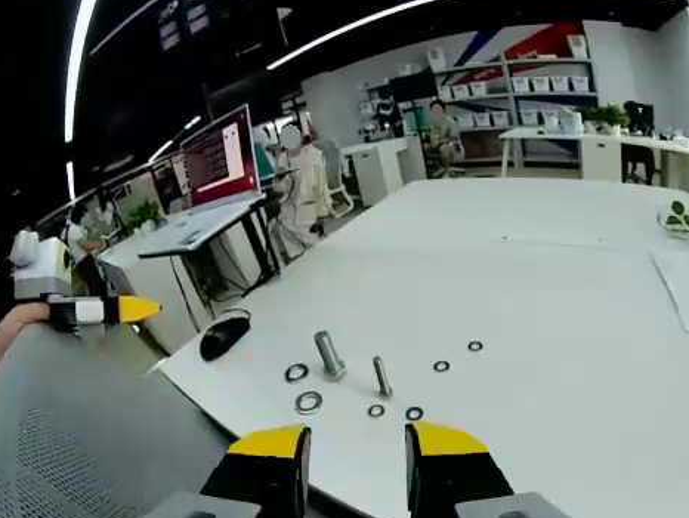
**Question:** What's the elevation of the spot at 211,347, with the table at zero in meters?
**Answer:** It's 0.017m up.

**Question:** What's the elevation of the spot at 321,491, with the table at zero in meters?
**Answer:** It's 0.000m up.

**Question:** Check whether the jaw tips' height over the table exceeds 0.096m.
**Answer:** Yep.

